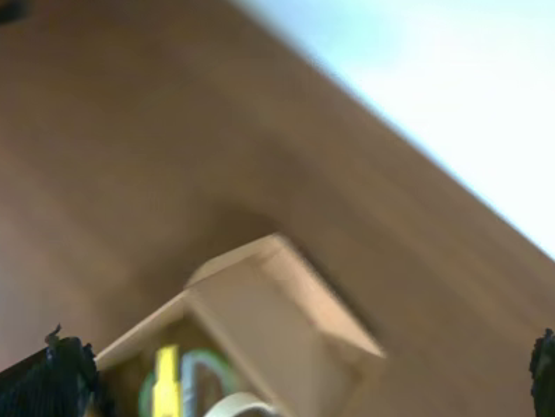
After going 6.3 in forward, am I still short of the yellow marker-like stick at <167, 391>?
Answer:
yes
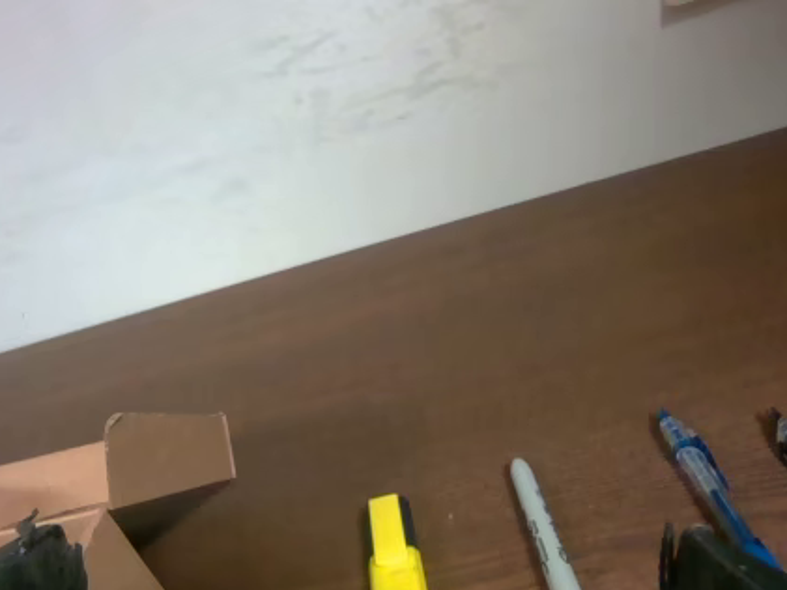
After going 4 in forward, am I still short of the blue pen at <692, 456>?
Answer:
yes
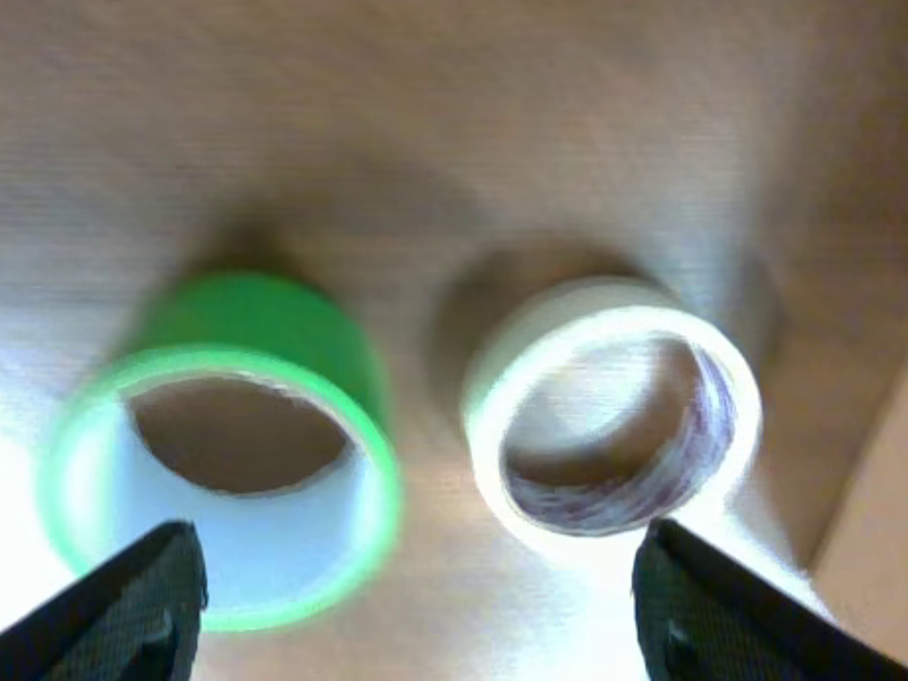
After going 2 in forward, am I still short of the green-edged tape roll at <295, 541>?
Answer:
yes
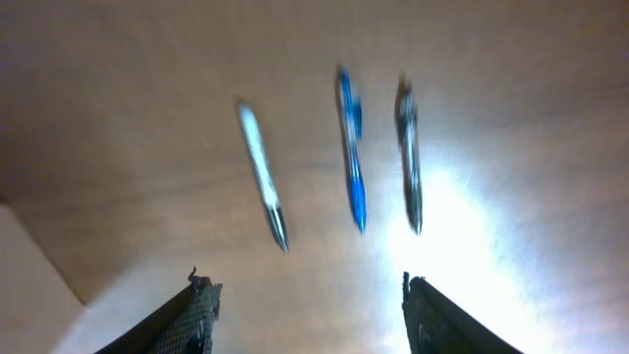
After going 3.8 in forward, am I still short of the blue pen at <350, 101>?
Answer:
yes
